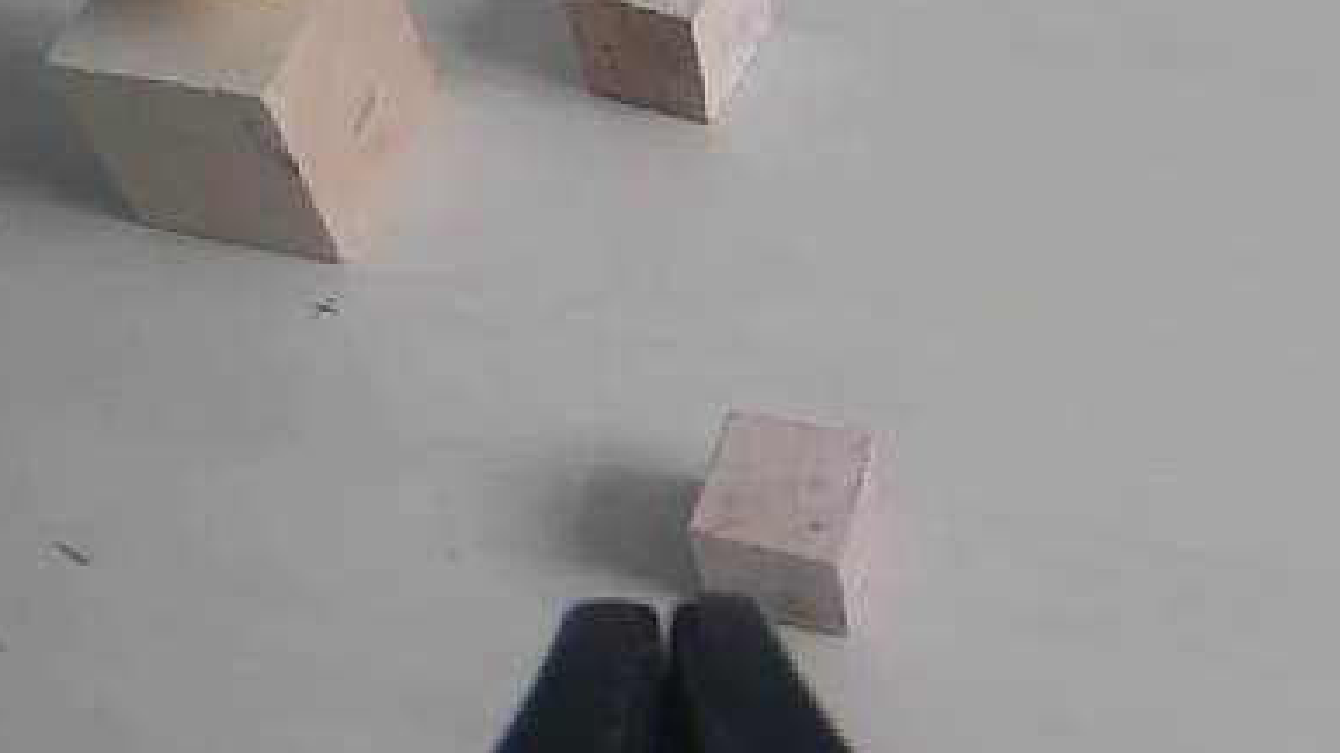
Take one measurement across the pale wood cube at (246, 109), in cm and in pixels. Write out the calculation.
True size ~ 11.2 cm
Endpoints: (91, 142), (427, 71)
Apparent size = sqrt((427 - 91)**2 + (142 - 71)**2) = 343 px
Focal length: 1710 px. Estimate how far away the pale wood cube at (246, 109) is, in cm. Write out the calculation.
Depth = focal length * true size / apparent size = 1710 * 11.2 / 343 = 55.8 cm
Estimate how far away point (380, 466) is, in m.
0.507
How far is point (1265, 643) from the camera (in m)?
0.431
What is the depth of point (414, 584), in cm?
48.0
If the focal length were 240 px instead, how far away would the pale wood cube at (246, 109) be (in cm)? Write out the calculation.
Depth = focal length * true size / apparent size = 240 * 11.2 / 343 = 7.8 cm
